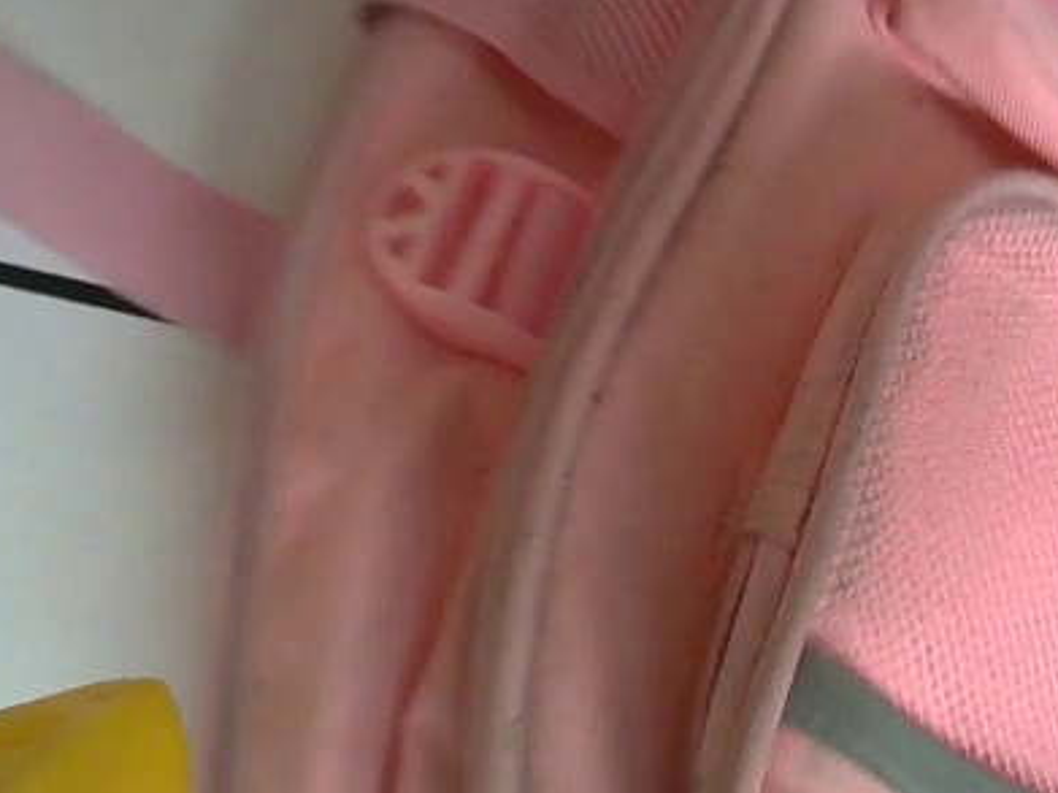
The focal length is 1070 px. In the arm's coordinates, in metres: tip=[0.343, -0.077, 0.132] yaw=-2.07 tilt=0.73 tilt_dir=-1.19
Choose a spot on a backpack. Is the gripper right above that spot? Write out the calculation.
Backpack: pixel (894, 296)
Where the gripper would land: (341, 573)
Error right in the image: about 0.053 m
Error up in the image: about 0.046 m
Image right, in the arm's axes = (cos(yaw), sin(yaw)) = (cos(-2.07), sin(-2.07)) = (-0.479, -0.878)
Image up, in the arm's axes = (-sin(yaw), cos(yaw)) = (0.878, -0.479)
Move = error right * image right + error up * image up = 0.053 * (-0.479, -0.878) + 0.046 * (0.878, -0.479) = (0.015, -0.069) m
Target = tip + move = (0.343, -0.077) + (0.015, -0.069) = (0.358, -0.146) m
Distance to move = sqrt(0.015^2 + (-0.069)^2) = 0.071 m
Lined up (within 0.02 m)? 0.071 >= 0.02, so no
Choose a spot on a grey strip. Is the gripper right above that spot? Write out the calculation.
Grey strip: pixel (834, 705)
Where the gripper would land: (341, 573)
Error right in the image: about 0.040 m
Error up in the image: about -0.008 m
Image right, in the arm's axes = (cos(yaw), sin(yaw)) = (cos(-2.07), sin(-2.07)) = (-0.479, -0.878)
Image up, in the arm's axes = (-sin(yaw), cos(yaw)) = (0.878, -0.479)
Move = error right * image right + error up * image up = 0.040 * (-0.479, -0.878) + (-0.008) * (0.878, -0.479) = (-0.026, -0.031) m
Target = tip + move = (0.343, -0.077) + (-0.026, -0.031) = (0.317, -0.108) m
Distance to move = sqrt((-0.026)^2 + (-0.031)^2) = 0.040 m
Lined up (within 0.02 m)? 0.040 >= 0.02, so no
